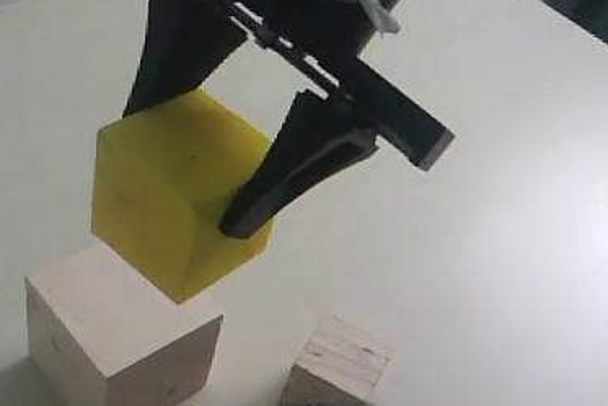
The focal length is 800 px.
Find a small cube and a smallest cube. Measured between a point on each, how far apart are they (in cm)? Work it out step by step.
Small cube: pixel (123, 353), depth ≈ 41.8 cm
Smallest cube: pixel (336, 374), depth ≈ 47.8 cm
Gap in the image plane ≈ 11.4 cm
Depth gap = 47.8 - 41.8 = 6.0 cm
Straight-line distance = sqrt(gap in the image plane^2 + depth gap^2) = sqrt(11.4^2 + 6.0^2) = 12.9 cm
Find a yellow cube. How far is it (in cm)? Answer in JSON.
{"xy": [173, 162], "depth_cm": 31.6}
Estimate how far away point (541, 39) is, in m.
0.917
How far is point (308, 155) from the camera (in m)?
0.297
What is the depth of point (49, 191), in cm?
59.1
